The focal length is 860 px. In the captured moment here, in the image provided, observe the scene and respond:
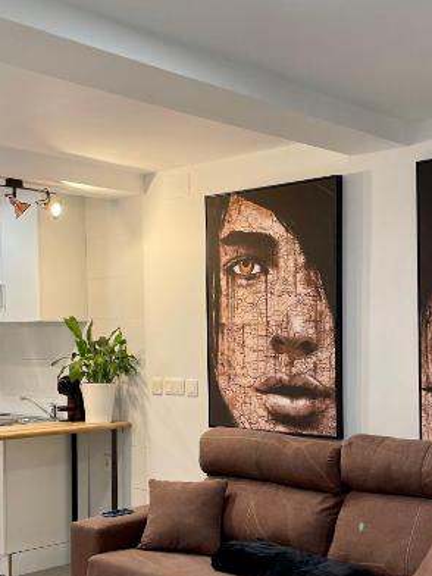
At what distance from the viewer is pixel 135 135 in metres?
4.28

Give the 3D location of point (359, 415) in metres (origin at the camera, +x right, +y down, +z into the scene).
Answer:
(0.70, 0.62, 4.15)

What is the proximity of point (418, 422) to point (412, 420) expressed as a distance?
32 millimetres

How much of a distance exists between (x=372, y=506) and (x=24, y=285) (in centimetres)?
282

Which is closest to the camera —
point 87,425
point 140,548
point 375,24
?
point 375,24

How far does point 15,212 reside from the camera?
203 inches

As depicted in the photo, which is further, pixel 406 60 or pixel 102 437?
pixel 102 437

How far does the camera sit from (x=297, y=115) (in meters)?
3.47

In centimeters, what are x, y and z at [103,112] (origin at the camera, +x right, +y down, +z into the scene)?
(-49, -75, 383)

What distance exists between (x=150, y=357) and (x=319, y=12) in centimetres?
288

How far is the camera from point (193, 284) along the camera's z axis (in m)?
4.98

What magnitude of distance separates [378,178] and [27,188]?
2142mm

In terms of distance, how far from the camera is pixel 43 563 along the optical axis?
208 inches

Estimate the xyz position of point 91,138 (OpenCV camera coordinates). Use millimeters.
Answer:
(-611, -727, 4337)

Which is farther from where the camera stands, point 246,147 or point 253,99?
point 246,147

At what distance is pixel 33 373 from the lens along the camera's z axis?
6.04m

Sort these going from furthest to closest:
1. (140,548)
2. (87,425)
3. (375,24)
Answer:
(87,425) → (140,548) → (375,24)

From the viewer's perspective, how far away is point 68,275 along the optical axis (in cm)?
554

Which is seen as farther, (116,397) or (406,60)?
(116,397)

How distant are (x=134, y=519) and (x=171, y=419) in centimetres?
106

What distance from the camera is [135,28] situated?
9.22ft

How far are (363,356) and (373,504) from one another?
784 mm

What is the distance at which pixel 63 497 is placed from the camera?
5417 millimetres
